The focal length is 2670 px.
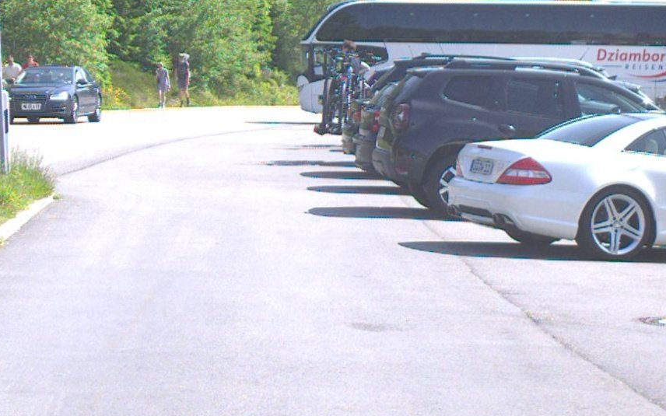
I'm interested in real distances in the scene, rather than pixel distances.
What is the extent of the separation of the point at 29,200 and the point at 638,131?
20.1 ft

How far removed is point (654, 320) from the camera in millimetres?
17726

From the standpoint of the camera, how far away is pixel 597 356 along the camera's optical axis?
1529 centimetres

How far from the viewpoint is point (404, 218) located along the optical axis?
89.5ft

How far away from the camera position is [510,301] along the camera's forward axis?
18591 mm

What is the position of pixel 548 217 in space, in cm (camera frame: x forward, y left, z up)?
(2328, -187, -8)

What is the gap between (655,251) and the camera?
23.5 meters

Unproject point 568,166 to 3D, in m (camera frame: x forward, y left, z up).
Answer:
(23.30, -2.04, 0.36)

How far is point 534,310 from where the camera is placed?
59.3 feet

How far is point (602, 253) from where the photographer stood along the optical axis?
2416cm

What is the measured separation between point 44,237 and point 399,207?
6.36 metres

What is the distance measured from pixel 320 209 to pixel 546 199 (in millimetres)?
5338

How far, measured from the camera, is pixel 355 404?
41.2ft

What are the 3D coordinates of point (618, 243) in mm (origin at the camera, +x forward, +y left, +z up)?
(23465, -2487, -309)

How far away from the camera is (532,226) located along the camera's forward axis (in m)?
23.4

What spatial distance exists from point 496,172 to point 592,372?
9664mm
